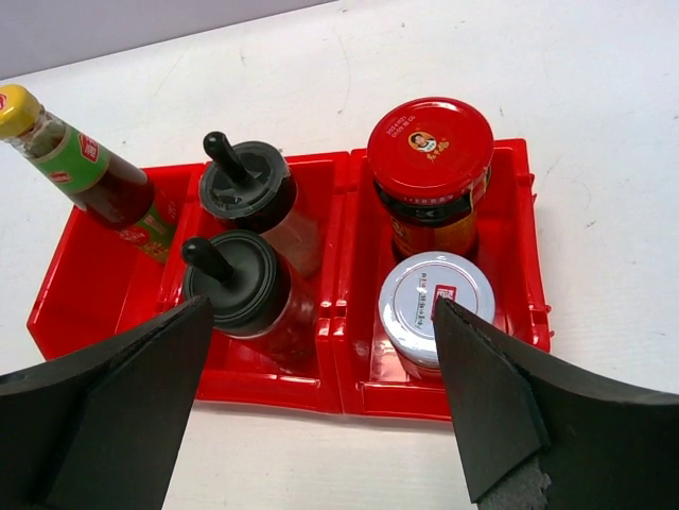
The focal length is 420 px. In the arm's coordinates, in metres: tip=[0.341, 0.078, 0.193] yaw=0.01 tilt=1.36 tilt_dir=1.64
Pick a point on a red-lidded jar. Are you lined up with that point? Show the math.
Red-lidded jar: at (430, 149)
Spot straight below the gripper: (383, 378)
Offset right in the picture ≈ 0.045 m
Offset up in the picture ≈ 0.097 m
Picture right, in the arm's axes = (cos(yaw), sin(yaw)) = (cos(0.01), sin(0.01)) = (1.000, 0.010)
Picture up, in the arm's axes = (-sin(yaw), cos(yaw)) = (-0.010, 1.000)
Move = offset right * picture right + offset up * picture up = 0.045 * (1.000, 0.010) + 0.097 * (-0.010, 1.000) = (0.044, 0.097) m
Goal = tip + move = (0.341, 0.078) + (0.044, 0.097) = (0.385, 0.175) m
Length of the move = sqrt(0.044^2 + 0.097^2) = 0.107 m
Lined up (within 0.02 m)? 0.107 >= 0.02, so no
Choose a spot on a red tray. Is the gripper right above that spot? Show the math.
Red tray: at (88, 303)
Spot straight below the gripper: (383, 378)
Offset right in the picture ≈ -0.252 m
Offset up in the picture ≈ 0.074 m
Picture right, in the arm's axes = (cos(yaw), sin(yaw)) = (cos(0.01), sin(0.01)) = (1.000, 0.010)
Picture up, in the arm's axes = (-sin(yaw), cos(yaw)) = (-0.010, 1.000)
Move = offset right * picture right + offset up * picture up = -0.252 * (1.000, 0.010) + 0.074 * (-0.010, 1.000) = (-0.253, 0.071) m
Goal = tip + move = (0.341, 0.078) + (-0.253, 0.071) = (0.088, 0.149) m
Length of the move = sqrt((-0.253)^2 + 0.071^2) = 0.263 m
Lined up (within 0.02 m)? 0.263 >= 0.02, so no
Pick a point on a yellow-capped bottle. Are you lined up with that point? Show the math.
Yellow-capped bottle: at (107, 186)
Spot straight below the gripper: (383, 378)
Offset right in the picture ≈ -0.178 m
Offset up in the picture ≈ 0.125 m
Picture right, in the arm's axes = (cos(yaw), sin(yaw)) = (cos(0.01), sin(0.01)) = (1.000, 0.010)
Picture up, in the arm's axes = (-sin(yaw), cos(yaw)) = (-0.010, 1.000)
Move = offset right * picture right + offset up * picture up = -0.178 * (1.000, 0.010) + 0.125 * (-0.010, 1.000) = (-0.179, 0.123) m
Goal = tip + move = (0.341, 0.078) + (-0.179, 0.123) = (0.162, 0.201) m
Length of the move = sqrt((-0.179)^2 + 0.123^2) = 0.217 m
Lined up (within 0.02 m)? 0.217 >= 0.02, so no
